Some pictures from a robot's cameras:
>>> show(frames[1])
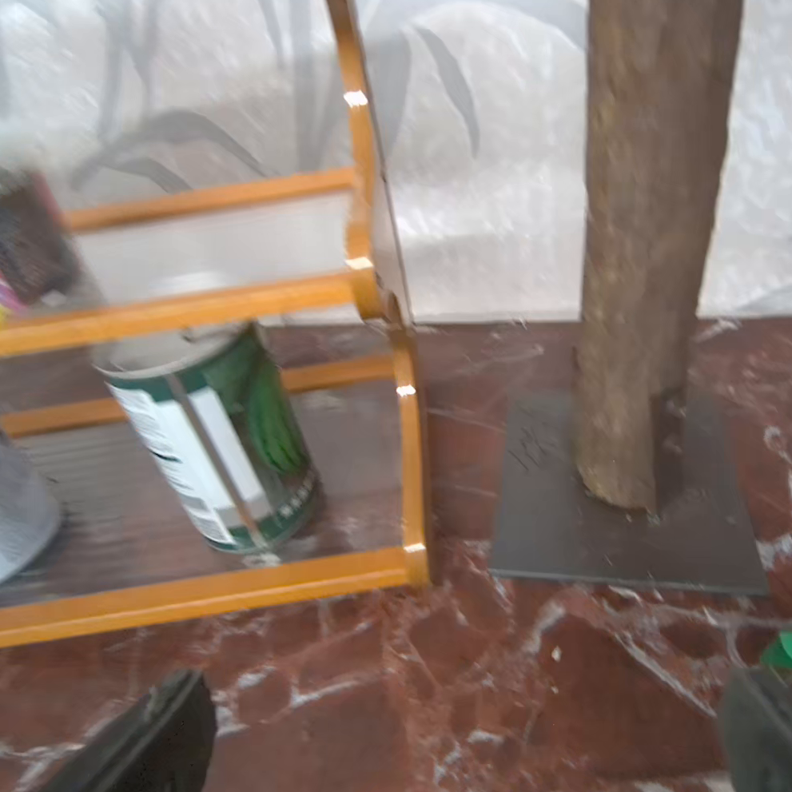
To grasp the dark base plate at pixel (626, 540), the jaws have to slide right.
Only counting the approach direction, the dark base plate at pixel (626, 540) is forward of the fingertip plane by 6.8 inches.
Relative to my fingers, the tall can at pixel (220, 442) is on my left.
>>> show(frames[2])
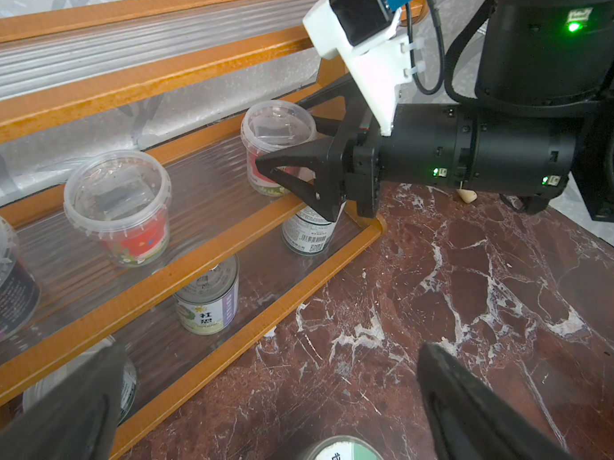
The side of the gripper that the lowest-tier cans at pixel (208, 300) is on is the left.
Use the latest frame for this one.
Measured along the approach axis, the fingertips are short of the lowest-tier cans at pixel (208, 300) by 6.0 inches.
